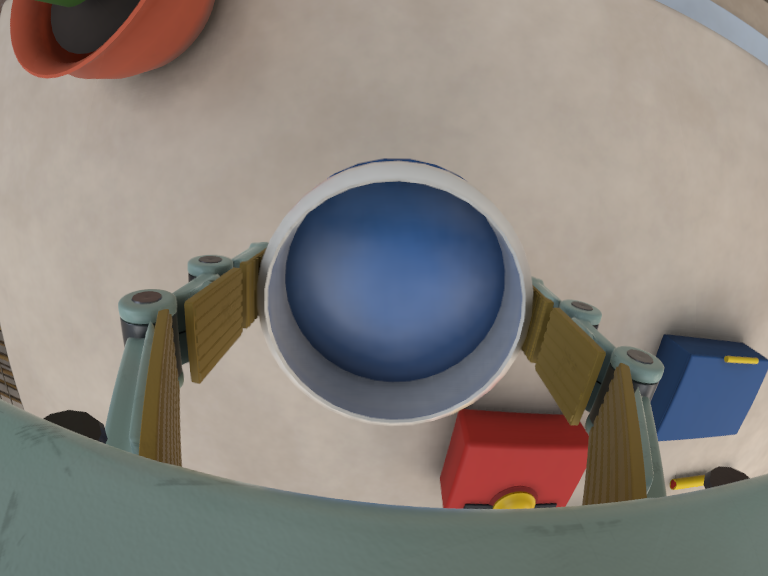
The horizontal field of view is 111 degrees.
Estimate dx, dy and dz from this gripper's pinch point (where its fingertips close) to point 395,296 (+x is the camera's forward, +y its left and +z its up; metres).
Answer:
(0.022, -0.001, -0.001)

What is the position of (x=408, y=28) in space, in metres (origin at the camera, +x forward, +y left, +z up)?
(0.325, -0.024, 0.249)

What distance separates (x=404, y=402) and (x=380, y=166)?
0.131 metres

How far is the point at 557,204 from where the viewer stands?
372 mm

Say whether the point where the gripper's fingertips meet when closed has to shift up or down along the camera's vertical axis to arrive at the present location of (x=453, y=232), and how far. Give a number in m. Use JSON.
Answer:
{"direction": "up", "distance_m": 0.034}

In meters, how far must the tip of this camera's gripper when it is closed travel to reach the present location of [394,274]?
0.021

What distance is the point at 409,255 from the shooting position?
21.4 centimetres

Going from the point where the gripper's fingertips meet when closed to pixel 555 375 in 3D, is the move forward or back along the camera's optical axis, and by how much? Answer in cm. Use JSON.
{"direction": "back", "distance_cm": 4.9}

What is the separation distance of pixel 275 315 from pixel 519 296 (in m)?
0.127

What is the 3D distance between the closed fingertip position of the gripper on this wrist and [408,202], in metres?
0.050

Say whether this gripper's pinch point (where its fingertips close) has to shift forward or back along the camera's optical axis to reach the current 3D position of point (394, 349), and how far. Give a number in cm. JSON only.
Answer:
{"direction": "forward", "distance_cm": 3.3}

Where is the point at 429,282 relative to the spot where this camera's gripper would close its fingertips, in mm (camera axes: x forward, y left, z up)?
(19, -19, 7)

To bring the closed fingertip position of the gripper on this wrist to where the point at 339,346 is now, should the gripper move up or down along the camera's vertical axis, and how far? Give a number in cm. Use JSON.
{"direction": "down", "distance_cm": 3.0}

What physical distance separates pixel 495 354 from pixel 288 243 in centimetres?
12.7

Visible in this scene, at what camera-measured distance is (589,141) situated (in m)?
0.350

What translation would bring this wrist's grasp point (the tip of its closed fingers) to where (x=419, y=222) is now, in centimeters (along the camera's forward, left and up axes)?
(0.9, -1.3, 3.9)

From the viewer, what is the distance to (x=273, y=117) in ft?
1.167

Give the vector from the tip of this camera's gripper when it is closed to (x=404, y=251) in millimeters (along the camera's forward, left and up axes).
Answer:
(14, -5, 24)

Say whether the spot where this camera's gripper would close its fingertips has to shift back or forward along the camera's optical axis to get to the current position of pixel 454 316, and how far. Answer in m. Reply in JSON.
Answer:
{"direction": "forward", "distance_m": 0.025}

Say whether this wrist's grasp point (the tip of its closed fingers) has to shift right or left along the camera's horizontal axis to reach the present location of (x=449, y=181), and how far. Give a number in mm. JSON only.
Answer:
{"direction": "right", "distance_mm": 22}
